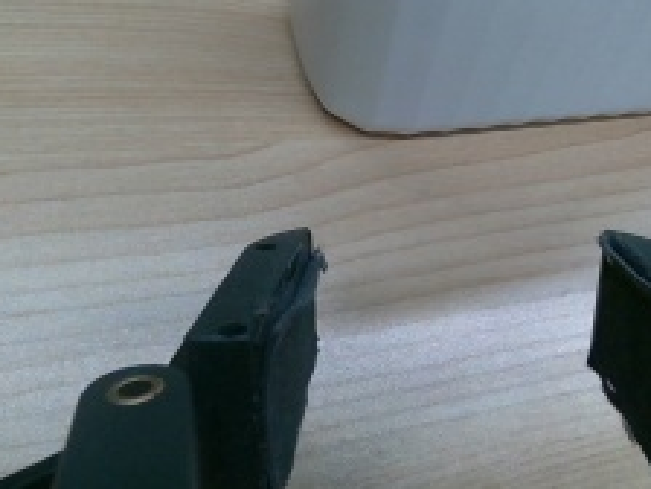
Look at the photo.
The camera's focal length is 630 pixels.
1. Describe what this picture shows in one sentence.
Two black gripper fingers are held open above a light wood-grain surface, with part of a pale grey object with a rounded corner at the top right.
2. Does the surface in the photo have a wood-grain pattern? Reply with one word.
Yes
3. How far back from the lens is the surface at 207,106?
17.2 centimetres
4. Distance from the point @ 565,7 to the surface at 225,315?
11.2 centimetres
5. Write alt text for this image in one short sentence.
An open black gripper over a pale wood-grain surface near a light grey object.
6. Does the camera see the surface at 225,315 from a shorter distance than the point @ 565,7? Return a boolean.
True
